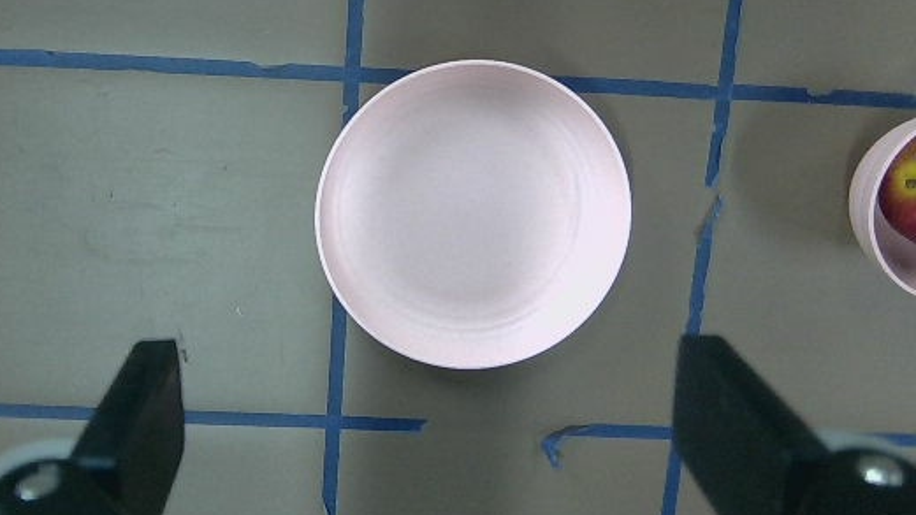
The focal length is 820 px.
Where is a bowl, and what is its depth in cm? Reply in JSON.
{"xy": [472, 204], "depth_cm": 53.3}
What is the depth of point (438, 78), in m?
0.505
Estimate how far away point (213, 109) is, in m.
0.524
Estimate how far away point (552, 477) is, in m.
0.574
